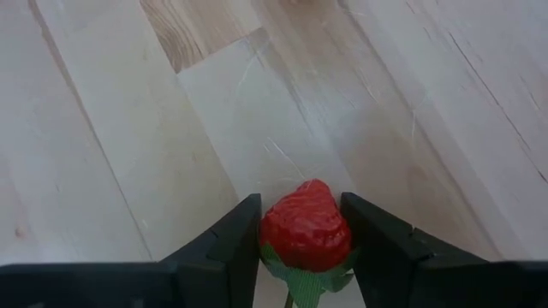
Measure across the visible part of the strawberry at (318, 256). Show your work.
True span ~ 3.4 cm
Opposite edges: (278, 200), (341, 289)
Span in pixels = sqrt((341 - 278)**2 + (289 - 200)**2) = 109 px
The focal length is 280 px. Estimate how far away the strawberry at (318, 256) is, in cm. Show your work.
Distance = focal length * true span / span in pixels = 280 * 3.4 / 109 = 8.7 cm
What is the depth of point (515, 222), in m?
0.104
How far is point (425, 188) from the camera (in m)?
0.108
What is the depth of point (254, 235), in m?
0.084
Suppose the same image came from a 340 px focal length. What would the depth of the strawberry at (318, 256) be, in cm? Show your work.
Distance = focal length * true span / span in pixels = 340 * 3.4 / 109 = 10.6 cm
